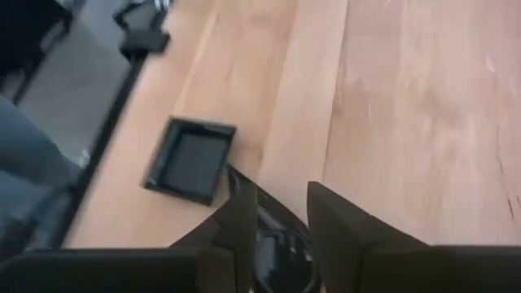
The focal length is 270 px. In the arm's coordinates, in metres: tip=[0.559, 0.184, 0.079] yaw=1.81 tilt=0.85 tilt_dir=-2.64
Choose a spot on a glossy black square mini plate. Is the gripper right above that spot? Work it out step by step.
Glossy black square mini plate: pixel (189, 163)
Where the gripper would land: (304, 220)
Offset right in the image: about -0.085 m
Offset up in the image: about 0.048 m
Image right, in the arm's axes = (cos(yaw), sin(yaw)) = (cos(1.81), sin(1.81)) = (-0.237, 0.972)
Image up, in the arm's axes = (-sin(yaw), cos(yaw)) = (-0.972, -0.237)
Move = offset right * image right + offset up * image up = -0.085 * (-0.237, 0.972) + 0.048 * (-0.972, -0.237) = (-0.027, -0.094) m
Goal = tip + move = (0.559, 0.184) + (-0.027, -0.094) = (0.532, 0.090) m
Distance to move = sqrt((-0.027)^2 + (-0.094)^2) = 0.098 m
Lined up (within 0.02 m)? 0.098 >= 0.02, so no
